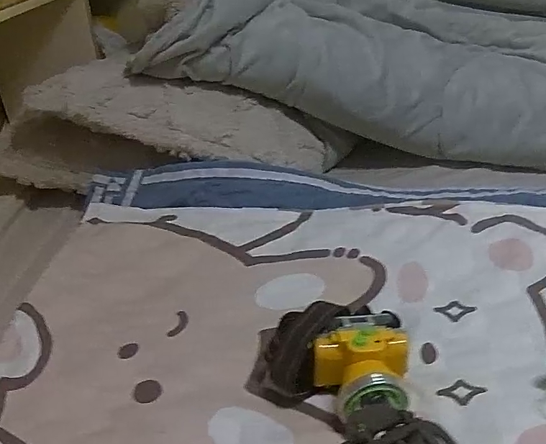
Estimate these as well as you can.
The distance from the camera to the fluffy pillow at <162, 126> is 25 inches.
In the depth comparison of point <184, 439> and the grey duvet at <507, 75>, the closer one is point <184, 439>.
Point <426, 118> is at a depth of 27 inches.
